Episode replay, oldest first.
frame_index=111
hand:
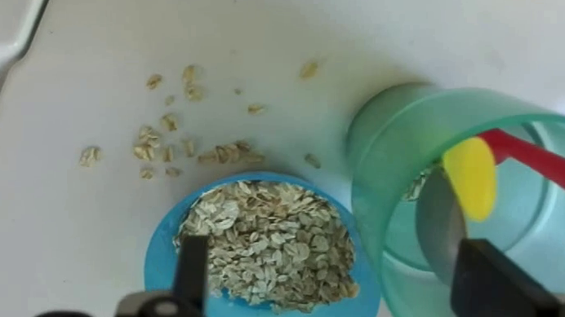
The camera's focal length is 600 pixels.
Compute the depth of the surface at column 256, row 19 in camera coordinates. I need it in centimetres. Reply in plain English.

I'd estimate 31.3 cm.

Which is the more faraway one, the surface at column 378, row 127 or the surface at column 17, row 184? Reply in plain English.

That's the surface at column 17, row 184.

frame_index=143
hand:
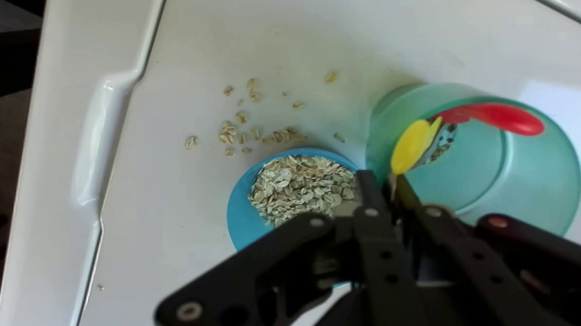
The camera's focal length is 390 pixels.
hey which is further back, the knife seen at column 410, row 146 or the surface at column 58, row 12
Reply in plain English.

The farther one is the surface at column 58, row 12.

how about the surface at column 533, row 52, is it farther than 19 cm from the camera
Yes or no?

Yes

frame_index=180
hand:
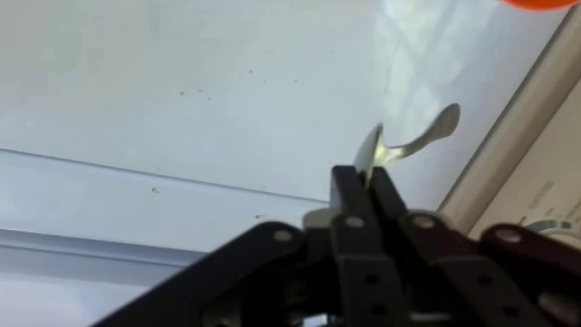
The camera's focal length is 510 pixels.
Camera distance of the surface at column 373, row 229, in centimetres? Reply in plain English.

I'd say 12.6 cm.

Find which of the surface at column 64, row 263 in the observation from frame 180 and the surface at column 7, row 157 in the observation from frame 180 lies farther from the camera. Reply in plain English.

The surface at column 64, row 263 in the observation from frame 180 is the farther one.

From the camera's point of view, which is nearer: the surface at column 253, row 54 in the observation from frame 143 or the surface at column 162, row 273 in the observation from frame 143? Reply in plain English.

It's the surface at column 253, row 54 in the observation from frame 143.

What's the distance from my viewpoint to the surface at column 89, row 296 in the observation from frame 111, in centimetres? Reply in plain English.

It's about 35.9 cm away.

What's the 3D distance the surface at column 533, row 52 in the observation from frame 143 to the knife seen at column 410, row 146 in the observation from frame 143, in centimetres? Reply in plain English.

17.4 cm or so.

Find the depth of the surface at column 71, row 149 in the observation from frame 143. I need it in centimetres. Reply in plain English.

Roughly 35.3 cm.

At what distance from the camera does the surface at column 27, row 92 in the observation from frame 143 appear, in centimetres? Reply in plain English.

The depth is 137.6 cm.

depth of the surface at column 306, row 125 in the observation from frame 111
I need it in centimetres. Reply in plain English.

I'd estimate 32.8 cm.

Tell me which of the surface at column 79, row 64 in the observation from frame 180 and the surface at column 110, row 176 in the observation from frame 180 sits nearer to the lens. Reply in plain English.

Should be the surface at column 79, row 64 in the observation from frame 180.

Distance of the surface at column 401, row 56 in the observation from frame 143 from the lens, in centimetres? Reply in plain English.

It's roughly 28.4 cm from the lens.

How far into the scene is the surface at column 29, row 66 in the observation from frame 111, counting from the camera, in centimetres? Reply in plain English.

Somewhere near 31.9 cm.

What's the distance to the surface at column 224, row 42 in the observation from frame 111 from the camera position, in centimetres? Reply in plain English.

Maybe 31.5 cm.

